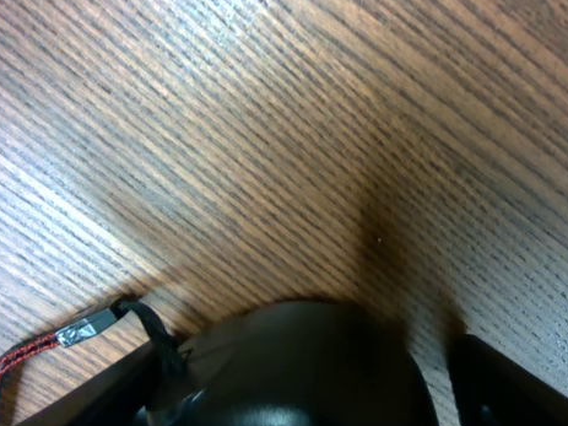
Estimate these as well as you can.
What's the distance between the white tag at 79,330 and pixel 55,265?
1.7 centimeters
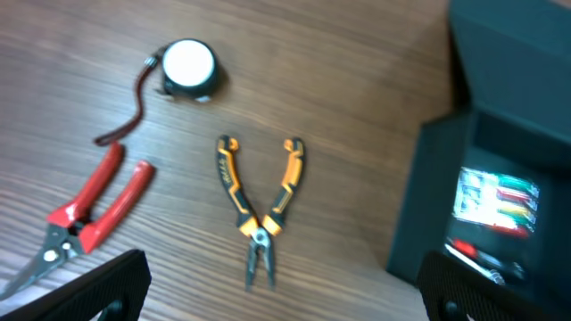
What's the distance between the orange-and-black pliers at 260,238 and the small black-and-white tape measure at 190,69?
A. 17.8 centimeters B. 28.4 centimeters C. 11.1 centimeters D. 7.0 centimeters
A. 17.8 centimeters
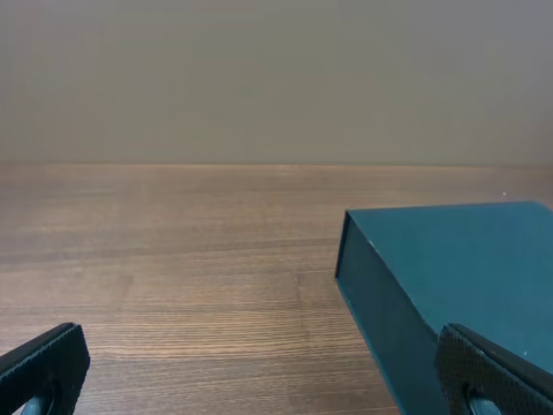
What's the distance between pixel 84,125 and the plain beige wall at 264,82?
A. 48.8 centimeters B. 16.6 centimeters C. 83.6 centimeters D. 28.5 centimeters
D. 28.5 centimeters
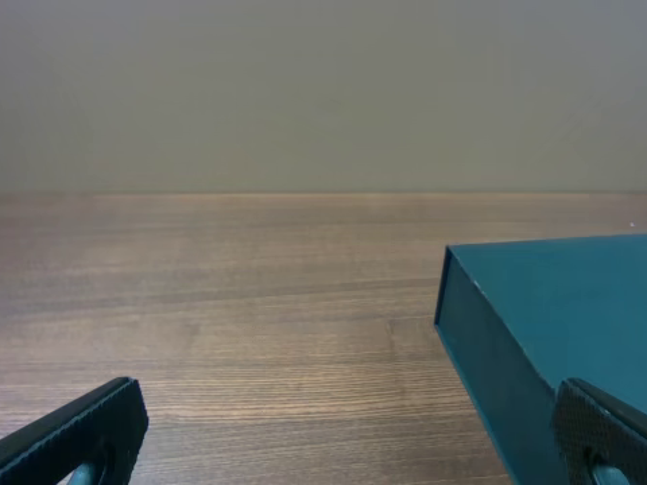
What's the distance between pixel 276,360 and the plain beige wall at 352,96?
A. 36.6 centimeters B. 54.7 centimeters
A. 36.6 centimeters
